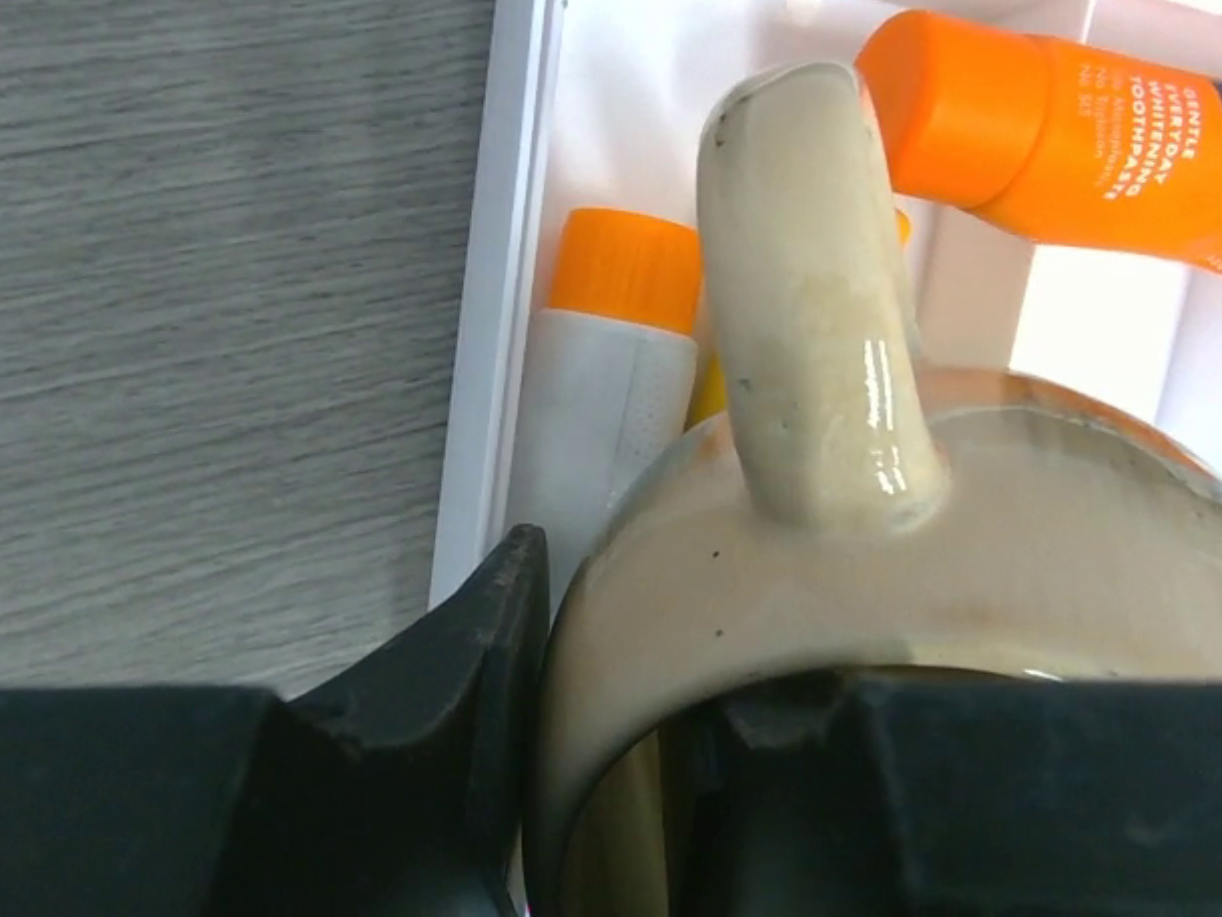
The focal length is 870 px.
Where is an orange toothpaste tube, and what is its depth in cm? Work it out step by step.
Location: (1166, 145)
Opposite edges: (1119, 249), (1162, 67)
Size in the image = √((1162 − 1119)² + (249 − 67)²) = 187 px
Real size ≈ 3.1 cm
Distance from the camera = focal length × real size ÷ size in the image = 870 × 3.1 ÷ 187 = 14.4 cm
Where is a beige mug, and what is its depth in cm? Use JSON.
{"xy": [966, 556], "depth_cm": 7.9}
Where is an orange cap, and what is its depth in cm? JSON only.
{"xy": [627, 269], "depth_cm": 14.9}
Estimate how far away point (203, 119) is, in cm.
15.1
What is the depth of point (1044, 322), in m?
0.209
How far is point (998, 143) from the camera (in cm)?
14.3
